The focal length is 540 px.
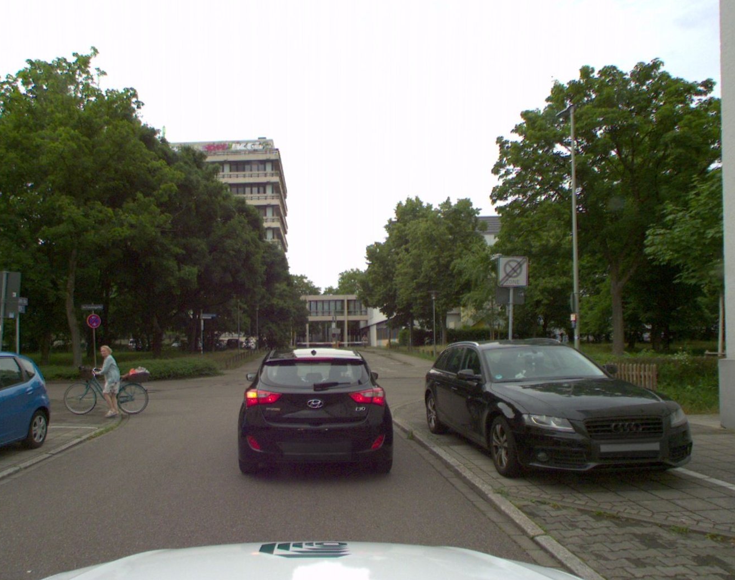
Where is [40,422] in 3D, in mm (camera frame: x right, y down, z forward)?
(-5193, 2042, 7695)

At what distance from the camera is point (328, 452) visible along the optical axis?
18.2 feet

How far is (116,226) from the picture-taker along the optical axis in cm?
2328

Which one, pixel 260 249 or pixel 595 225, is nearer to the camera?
pixel 595 225

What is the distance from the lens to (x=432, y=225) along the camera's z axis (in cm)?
4376

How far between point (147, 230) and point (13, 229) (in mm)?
5909

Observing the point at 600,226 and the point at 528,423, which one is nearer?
the point at 528,423

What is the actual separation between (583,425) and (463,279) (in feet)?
102

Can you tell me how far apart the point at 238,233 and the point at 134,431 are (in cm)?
2042

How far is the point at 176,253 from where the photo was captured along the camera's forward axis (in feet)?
89.3

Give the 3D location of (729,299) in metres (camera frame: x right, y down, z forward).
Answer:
(5.16, 0.19, 8.67)

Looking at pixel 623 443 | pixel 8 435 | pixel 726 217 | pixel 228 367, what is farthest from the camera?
pixel 228 367

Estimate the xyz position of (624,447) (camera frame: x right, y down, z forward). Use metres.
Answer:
(2.30, 1.44, 5.19)

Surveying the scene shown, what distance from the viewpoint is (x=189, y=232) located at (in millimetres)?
28713

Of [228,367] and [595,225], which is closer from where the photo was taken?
[595,225]

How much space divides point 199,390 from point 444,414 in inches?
439

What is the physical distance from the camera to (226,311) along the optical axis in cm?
4563

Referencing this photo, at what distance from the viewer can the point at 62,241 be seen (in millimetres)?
21729

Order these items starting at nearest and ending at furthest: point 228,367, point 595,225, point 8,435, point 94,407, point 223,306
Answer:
1. point 8,435
2. point 94,407
3. point 595,225
4. point 228,367
5. point 223,306

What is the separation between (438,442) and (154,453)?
4019 millimetres

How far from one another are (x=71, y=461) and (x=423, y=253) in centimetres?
3769

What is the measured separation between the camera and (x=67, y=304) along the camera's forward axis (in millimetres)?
23099

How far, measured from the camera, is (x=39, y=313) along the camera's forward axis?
29762mm
